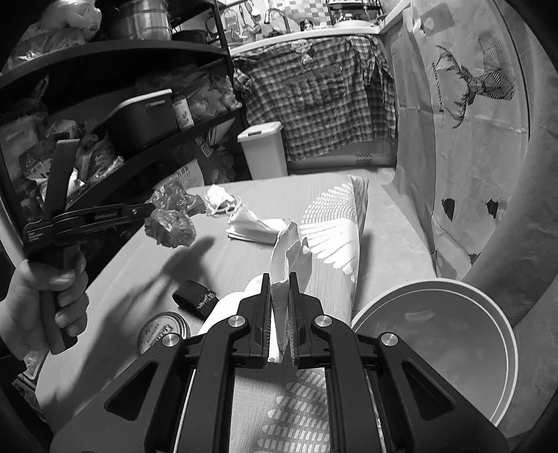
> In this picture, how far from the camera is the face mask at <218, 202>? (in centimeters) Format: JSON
{"estimate_cm": 40.2}
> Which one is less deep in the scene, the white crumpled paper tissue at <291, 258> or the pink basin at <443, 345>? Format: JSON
{"estimate": "white crumpled paper tissue"}
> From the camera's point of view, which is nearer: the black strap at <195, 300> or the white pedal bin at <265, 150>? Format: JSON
{"estimate": "black strap"}
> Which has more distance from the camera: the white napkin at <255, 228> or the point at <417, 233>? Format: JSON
{"estimate": "point at <417, 233>"}
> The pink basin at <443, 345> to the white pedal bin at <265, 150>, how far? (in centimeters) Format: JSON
{"estimate_cm": 98.8}
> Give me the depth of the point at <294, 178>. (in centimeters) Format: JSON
{"estimate_cm": 46.7}
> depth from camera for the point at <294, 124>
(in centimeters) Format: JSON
{"estimate_cm": 104.6}
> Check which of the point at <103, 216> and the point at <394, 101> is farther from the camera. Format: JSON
{"estimate": "point at <394, 101>"}
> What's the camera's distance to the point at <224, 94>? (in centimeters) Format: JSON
{"estimate_cm": 97.6}
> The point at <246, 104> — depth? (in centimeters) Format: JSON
{"estimate_cm": 103.1}
